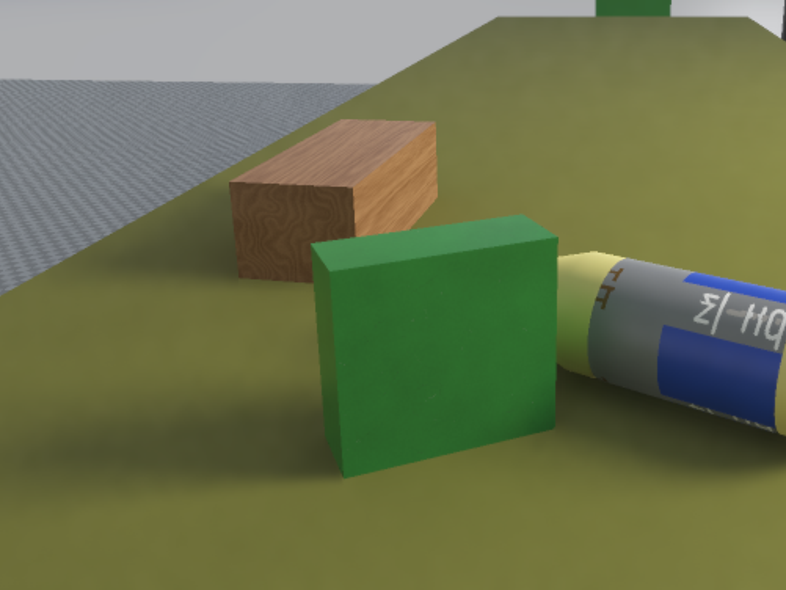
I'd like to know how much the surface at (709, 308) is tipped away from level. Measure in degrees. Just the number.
35
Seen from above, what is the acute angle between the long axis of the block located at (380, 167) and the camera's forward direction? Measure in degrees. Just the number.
18
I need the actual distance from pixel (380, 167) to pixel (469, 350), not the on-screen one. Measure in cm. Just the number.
17.3
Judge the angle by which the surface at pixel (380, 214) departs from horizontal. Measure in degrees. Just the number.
90
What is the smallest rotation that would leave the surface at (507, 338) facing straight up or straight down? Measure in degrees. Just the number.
90
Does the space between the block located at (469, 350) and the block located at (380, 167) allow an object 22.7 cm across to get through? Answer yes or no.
No
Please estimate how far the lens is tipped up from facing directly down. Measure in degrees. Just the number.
67
